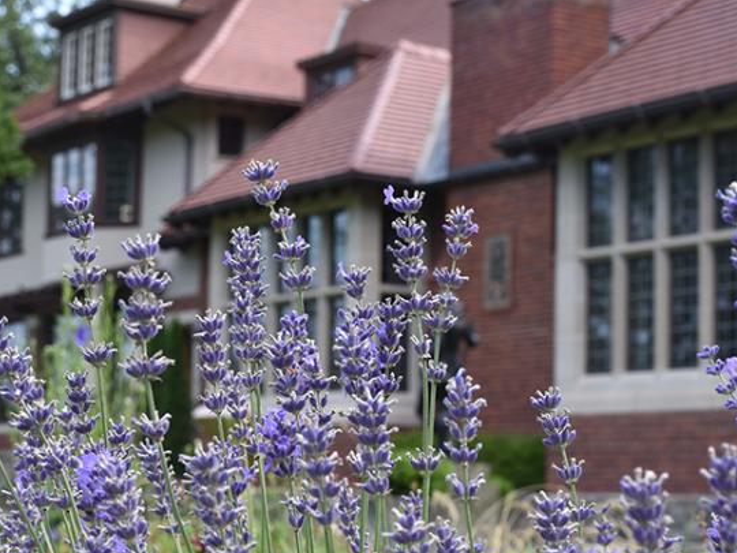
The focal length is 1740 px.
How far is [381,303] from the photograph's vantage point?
2.84 m

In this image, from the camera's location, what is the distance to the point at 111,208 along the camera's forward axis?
27586 millimetres

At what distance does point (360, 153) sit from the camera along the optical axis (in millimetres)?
20577

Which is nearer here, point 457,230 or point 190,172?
point 457,230

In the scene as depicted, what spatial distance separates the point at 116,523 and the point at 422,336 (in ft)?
2.06

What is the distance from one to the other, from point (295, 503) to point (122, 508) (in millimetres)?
462

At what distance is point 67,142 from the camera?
28.6 meters

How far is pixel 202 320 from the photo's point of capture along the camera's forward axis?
104 inches

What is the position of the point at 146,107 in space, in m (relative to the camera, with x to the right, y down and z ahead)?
(-3.39, -2.59, 26.44)

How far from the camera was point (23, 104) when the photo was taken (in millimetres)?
32461

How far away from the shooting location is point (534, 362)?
18.9m

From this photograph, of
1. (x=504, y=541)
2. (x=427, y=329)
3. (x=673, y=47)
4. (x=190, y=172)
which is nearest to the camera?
(x=427, y=329)

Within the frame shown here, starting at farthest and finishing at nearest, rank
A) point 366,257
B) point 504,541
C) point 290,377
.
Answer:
point 366,257 > point 504,541 > point 290,377

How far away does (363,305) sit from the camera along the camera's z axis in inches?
109

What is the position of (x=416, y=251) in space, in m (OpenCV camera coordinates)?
(0.08, -0.04, 2.73)

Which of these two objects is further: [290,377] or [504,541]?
[504,541]

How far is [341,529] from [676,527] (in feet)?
43.7

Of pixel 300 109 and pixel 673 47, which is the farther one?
pixel 300 109

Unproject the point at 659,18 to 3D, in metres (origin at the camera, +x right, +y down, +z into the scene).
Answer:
(3.27, -2.91, 19.84)

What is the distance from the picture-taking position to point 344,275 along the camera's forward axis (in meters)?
2.55

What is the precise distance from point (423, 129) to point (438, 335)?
62.5ft

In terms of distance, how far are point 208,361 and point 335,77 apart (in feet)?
75.5

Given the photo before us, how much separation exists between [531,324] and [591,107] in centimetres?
265
